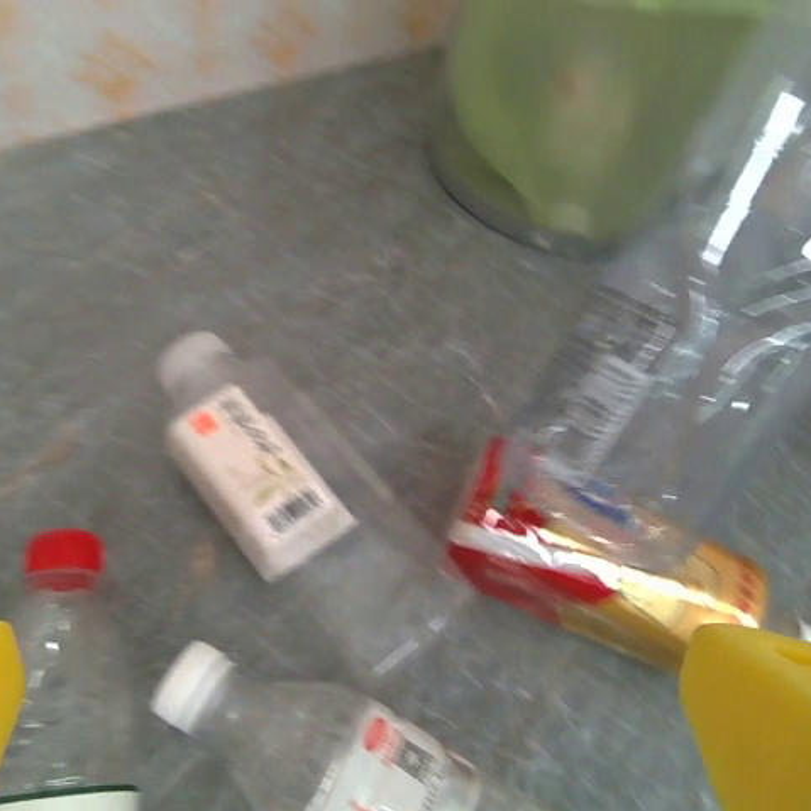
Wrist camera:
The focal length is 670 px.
Looking at the front of a transparency of this image, is the labelled bottle at column 70, row 761 on the right or left of the white cap at column 193, row 676?
Answer: left
If a tape measure were stretched from the white cap at column 193, row 676 to the labelled bottle at column 70, row 761, which way would it unroll in the image, left or right?
Answer: left
